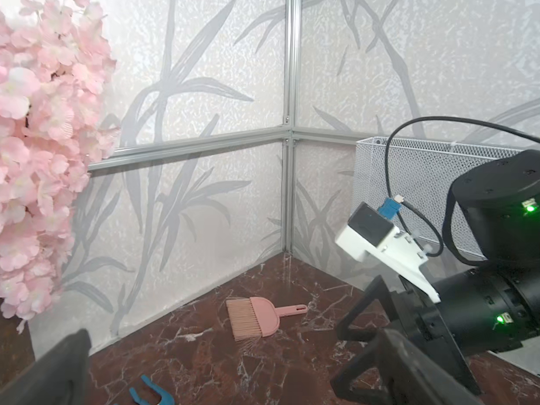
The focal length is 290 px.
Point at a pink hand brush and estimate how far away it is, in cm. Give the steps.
Position in the image: (253, 315)
Opposite edges: (230, 320), (307, 308)
Span in the image = sqrt((307 - 230)**2 + (320 - 308)**2) = 78 px
Physical span ~ 19.5 cm
Depth = focal length * physical span / span in the image = 290 * 19.5 / 78 = 72.5 cm
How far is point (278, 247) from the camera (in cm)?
103.1
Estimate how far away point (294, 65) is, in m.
0.899
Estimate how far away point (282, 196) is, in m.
1.014
